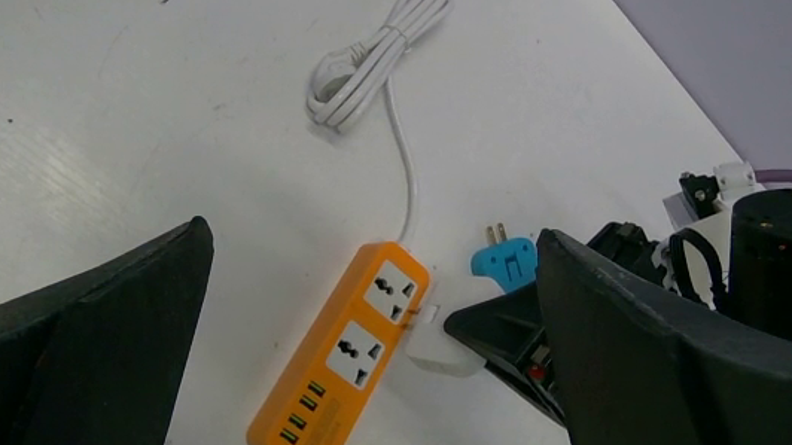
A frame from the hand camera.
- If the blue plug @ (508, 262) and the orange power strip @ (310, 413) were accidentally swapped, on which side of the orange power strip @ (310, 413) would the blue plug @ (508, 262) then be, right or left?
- left
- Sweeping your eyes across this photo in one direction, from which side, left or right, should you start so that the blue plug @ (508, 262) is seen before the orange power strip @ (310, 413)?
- right
